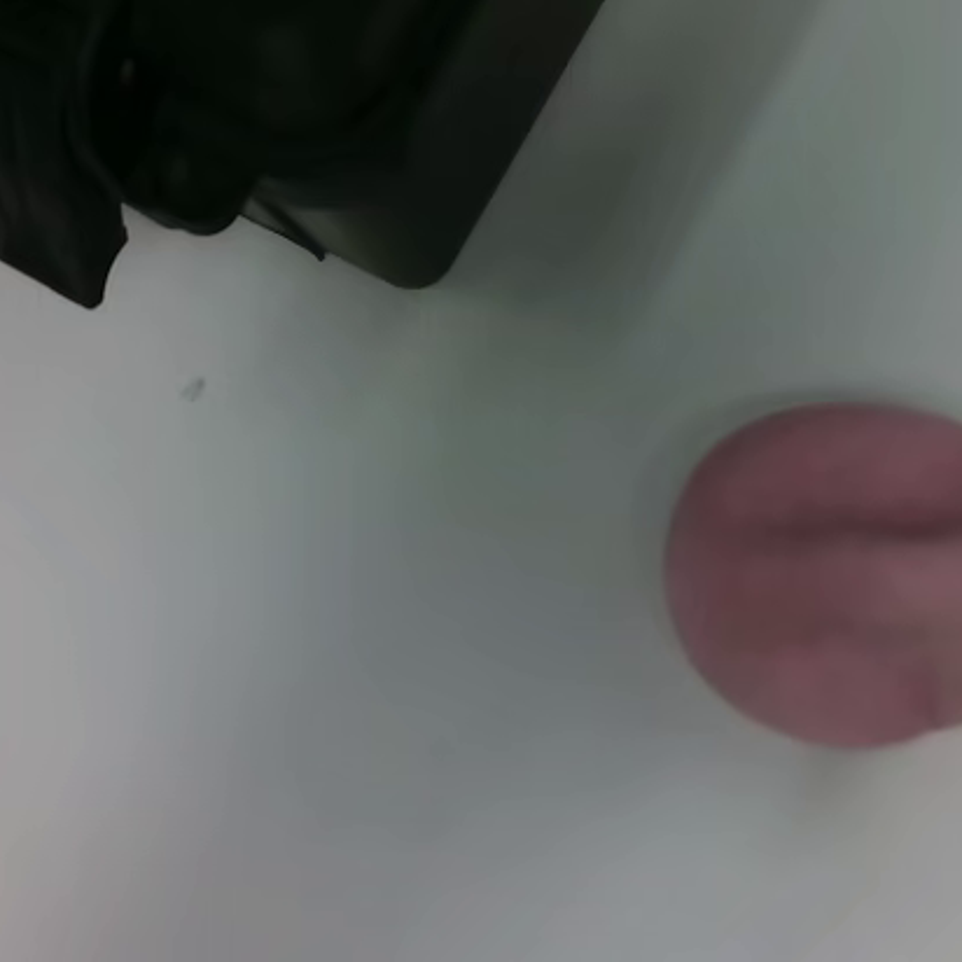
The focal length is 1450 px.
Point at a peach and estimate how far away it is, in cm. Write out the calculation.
Pixel: (865, 570)
Opposite edges: (866, 405), (866, 748)
Apparent span = 748 - 405 = 343 px
Real span ≈ 6.3 cm
Distance = focal length × real span / apparent span = 1450 × 6.3 / 343 = 26.6 cm
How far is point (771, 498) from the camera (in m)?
0.27
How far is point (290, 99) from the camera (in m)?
0.20
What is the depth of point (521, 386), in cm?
29.5
